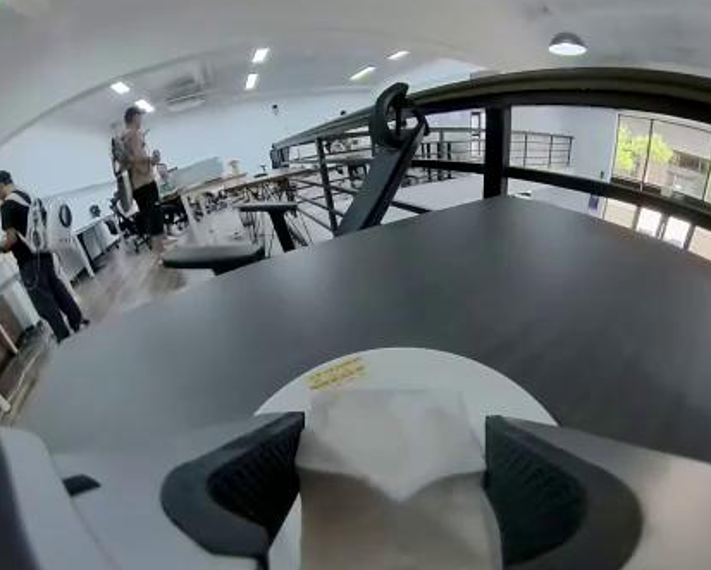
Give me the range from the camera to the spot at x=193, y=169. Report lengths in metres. around 2.85 m
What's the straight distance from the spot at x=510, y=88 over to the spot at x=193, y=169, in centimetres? around 348 cm
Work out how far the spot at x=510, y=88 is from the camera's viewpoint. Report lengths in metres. around 0.41 m
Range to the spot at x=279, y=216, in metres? around 1.08 m
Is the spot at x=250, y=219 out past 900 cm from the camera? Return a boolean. false
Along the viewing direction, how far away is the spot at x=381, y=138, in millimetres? around 617 mm
